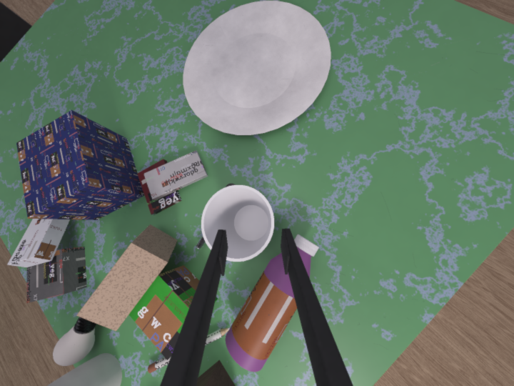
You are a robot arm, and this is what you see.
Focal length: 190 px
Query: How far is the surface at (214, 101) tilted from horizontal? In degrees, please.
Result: 17 degrees
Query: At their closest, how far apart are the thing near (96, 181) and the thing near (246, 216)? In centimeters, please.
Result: 15 centimetres
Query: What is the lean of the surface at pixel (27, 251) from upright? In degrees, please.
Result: 68 degrees
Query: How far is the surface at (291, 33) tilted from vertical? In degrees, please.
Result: 73 degrees
